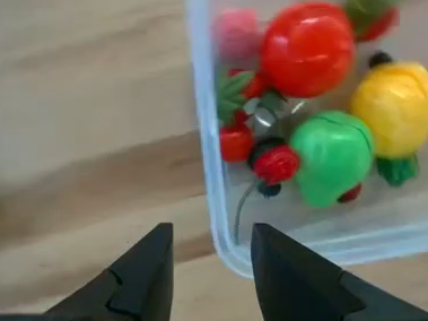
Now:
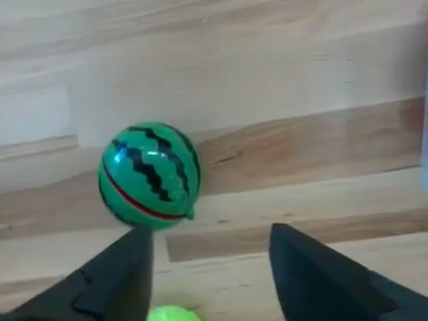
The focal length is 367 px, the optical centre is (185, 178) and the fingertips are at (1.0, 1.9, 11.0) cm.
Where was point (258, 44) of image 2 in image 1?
[51, 87]
